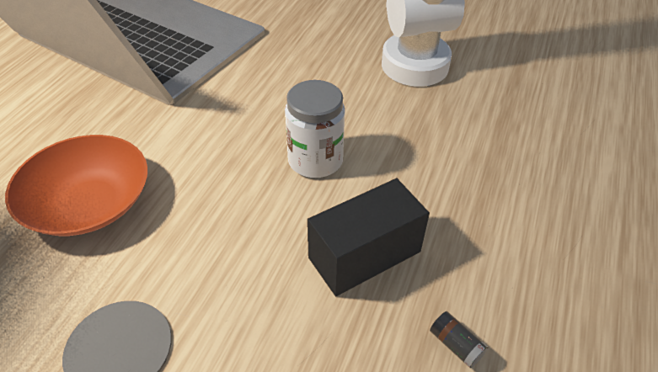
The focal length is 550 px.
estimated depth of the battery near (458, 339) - 51 cm.
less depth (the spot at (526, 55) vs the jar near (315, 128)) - The jar near (315, 128).
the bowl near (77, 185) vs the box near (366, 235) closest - The box.
